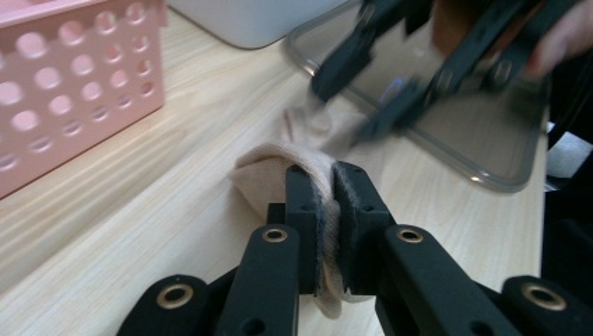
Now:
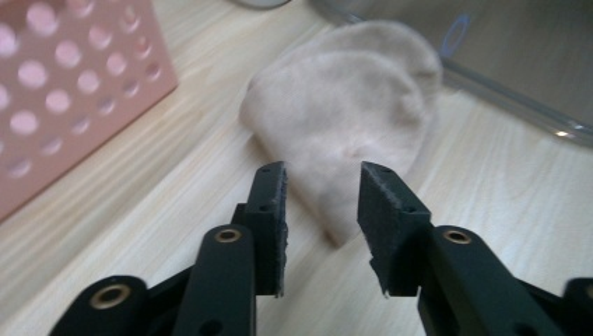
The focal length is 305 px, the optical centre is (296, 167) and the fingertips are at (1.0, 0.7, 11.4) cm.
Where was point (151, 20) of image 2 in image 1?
[156, 46]
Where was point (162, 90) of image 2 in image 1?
[151, 107]
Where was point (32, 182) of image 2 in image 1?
[14, 178]
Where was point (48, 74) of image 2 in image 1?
[60, 80]
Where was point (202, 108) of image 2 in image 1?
[186, 127]
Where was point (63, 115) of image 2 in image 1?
[61, 118]
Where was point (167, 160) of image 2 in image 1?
[151, 171]
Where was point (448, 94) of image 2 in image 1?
[394, 138]
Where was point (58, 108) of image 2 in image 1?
[58, 111]
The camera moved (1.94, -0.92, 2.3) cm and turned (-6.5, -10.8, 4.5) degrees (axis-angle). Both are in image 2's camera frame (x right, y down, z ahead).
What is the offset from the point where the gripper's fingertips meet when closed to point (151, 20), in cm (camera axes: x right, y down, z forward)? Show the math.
Same point in image 1: (156, 46)
Lens distortion: small
Without the rotation = (156, 46) rotated by (6.5, 10.8, -4.5) degrees = (206, 23)
Shift in x = 206 − 151 = 55 px
Pixels from centre = 206 − 296 = -90 px
Depth = (focal length × move right − pixels from centre × move ahead) ÷ shift = (305 × 1.94 − (-90) × 2.3) ÷ 55 = (591.7 − (-207)) ÷ 55 = 798.7 ÷ 55 = 14.5 cm
Right of the camera ≈ -7.0 cm
Down from the camera ≈ -7.1 cm
From the fingertips = (right, down, depth) − fingertips = (-7.0, -7.1, 14.5) − (1.0, 0.7, 11.4) = (-8.0, -7.8, 3.1) cm
Between the fingers? no
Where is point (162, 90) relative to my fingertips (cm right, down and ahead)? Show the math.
Same point in image 1: (151, 107)
Lens distortion: small
Without the rotation = (151, 107) rotated by (6.5, 10.8, -4.5) degrees = (208, 85)
Shift in x = 208 − 162 = 46 px
Pixels from centre = 208 − 296 = -88 px
Depth = (focal length × move right − pixels from centre × move ahead) ÷ shift = (305 × 1.94 − (-88) × 2.3) ÷ 46 = (591.7 − (-202.4)) ÷ 46 = 794.1 ÷ 46 = 17.3 cm
Right of the camera = (x − centre x) × depth ÷ focal length = (162 − 296) × 17.3 ÷ 305 = -7.6 cm
Down from the camera = (y − centre y) × depth ÷ focal length = (90 − 167) × 17.3 ÷ 305 = -4.4 cm
From the fingertips = (right, down, depth) − fingertips = (-7.6, -4.4, 17.3) − (1.0, 0.7, 11.4) = (-8.6, -5.1, 5.9) cm
Between the fingers? no
